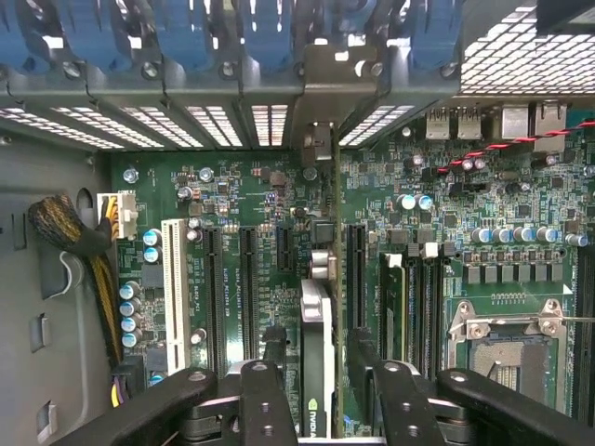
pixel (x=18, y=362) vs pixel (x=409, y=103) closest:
pixel (x=409, y=103)
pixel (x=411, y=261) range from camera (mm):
202
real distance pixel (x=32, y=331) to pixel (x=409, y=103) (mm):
168
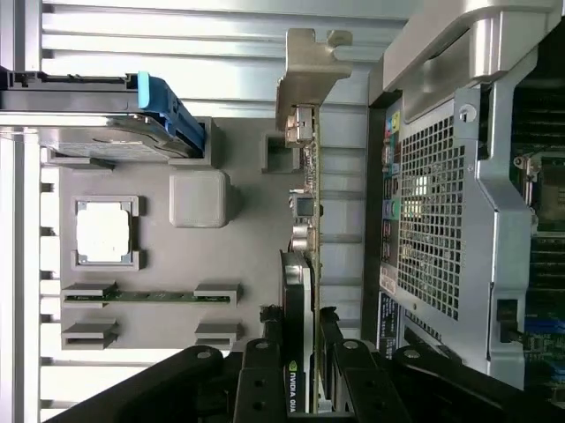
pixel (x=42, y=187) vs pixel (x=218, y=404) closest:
pixel (x=218, y=404)
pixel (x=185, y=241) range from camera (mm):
311
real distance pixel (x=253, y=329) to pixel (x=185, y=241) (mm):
101
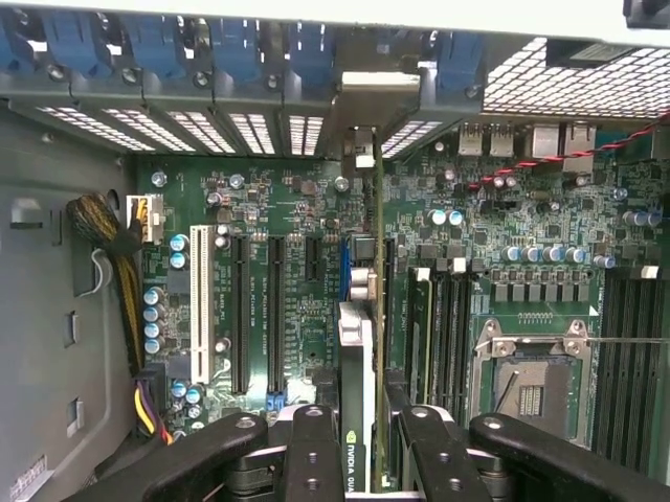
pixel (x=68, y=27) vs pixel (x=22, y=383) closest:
pixel (x=68, y=27)
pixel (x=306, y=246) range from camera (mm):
228
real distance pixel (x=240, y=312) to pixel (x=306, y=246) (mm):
53
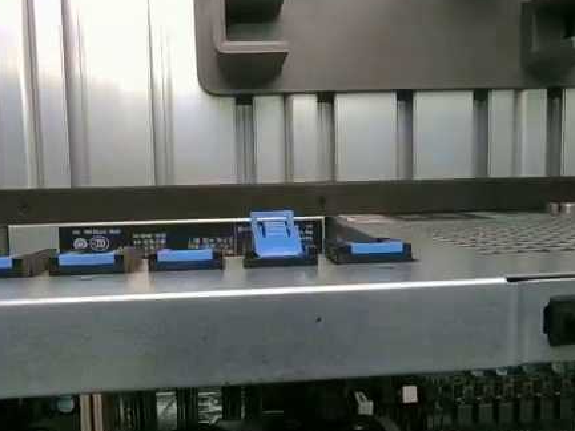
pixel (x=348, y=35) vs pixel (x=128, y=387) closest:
pixel (x=128, y=387)
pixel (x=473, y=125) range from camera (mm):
268
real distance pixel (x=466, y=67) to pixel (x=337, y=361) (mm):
211
